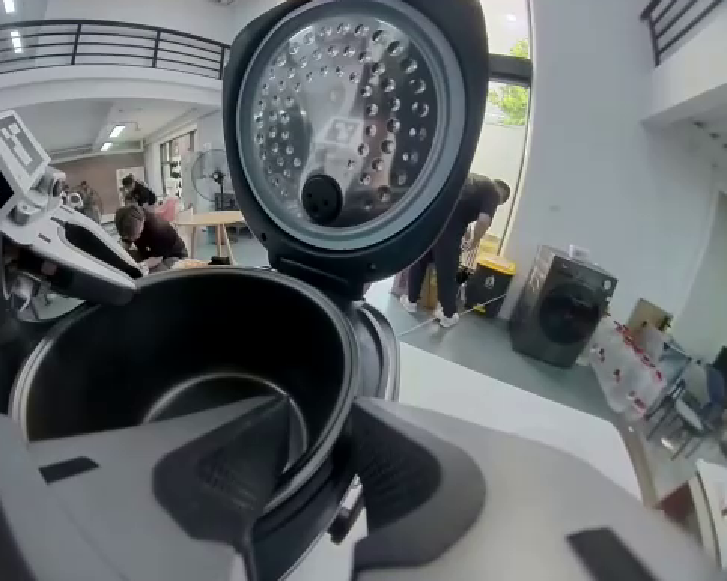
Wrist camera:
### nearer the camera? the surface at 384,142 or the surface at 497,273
Looks like the surface at 384,142.

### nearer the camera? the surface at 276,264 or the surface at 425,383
Looks like the surface at 276,264.

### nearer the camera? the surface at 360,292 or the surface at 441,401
Looks like the surface at 360,292.

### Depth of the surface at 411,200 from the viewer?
Somewhere near 6.6 inches.

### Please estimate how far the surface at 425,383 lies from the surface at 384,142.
Looks like 14.7 inches.

